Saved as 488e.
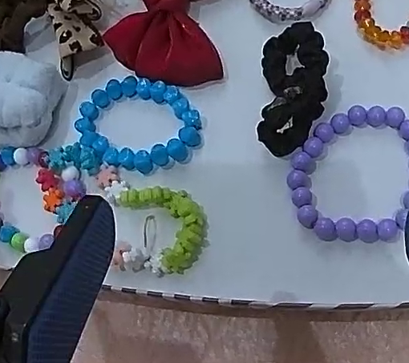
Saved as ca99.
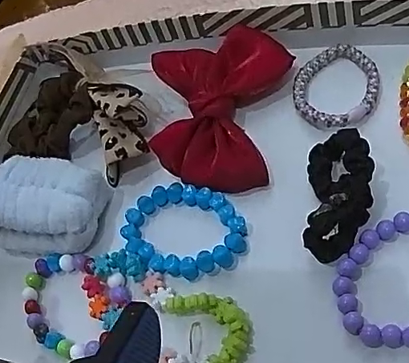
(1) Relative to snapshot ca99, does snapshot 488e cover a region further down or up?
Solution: down
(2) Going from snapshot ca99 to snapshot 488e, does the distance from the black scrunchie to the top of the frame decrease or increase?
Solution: decrease
